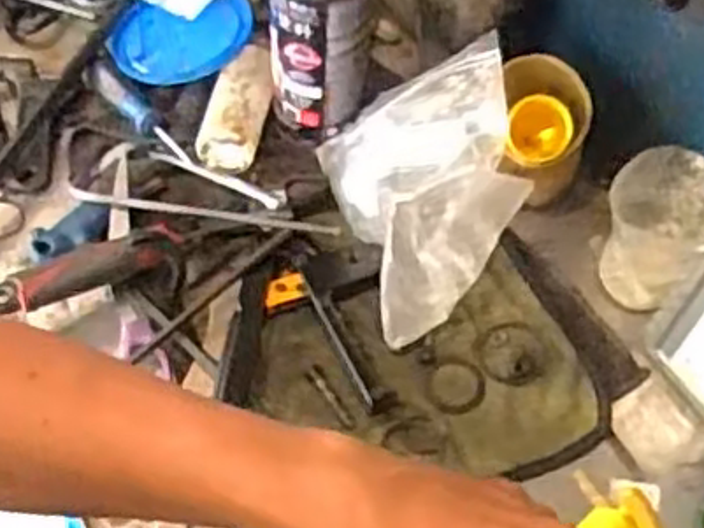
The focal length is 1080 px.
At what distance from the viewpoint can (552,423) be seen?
66.9cm

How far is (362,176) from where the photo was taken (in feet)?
2.314

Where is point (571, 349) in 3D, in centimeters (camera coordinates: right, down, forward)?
(14.1, 5.5, 68.8)

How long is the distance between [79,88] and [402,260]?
0.281 m

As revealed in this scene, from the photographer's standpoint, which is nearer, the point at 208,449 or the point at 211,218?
the point at 208,449

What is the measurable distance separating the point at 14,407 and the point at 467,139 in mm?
341

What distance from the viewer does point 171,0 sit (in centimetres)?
78.5

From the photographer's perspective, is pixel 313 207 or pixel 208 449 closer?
pixel 208 449

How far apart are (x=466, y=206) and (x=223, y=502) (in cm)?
29.7

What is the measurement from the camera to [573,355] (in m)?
0.687

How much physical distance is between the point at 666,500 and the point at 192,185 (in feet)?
1.219

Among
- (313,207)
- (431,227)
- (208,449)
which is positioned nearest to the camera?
(208,449)

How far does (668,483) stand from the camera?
661 millimetres

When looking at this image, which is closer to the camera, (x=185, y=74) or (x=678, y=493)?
(x=678, y=493)

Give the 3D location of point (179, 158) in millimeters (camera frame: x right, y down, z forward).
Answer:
(-119, -73, 744)

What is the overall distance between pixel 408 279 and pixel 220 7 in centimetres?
26.5

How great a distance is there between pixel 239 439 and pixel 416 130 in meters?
0.329

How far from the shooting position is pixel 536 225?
75.1 centimetres

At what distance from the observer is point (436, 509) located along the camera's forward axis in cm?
40.5

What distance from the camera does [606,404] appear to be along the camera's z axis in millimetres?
672

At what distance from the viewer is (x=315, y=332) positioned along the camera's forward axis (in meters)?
0.686

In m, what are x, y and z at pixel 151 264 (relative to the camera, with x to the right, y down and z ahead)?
(-0.124, 0.000, 0.665)

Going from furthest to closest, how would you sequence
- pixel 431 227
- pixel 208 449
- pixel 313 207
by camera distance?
pixel 313 207 → pixel 431 227 → pixel 208 449
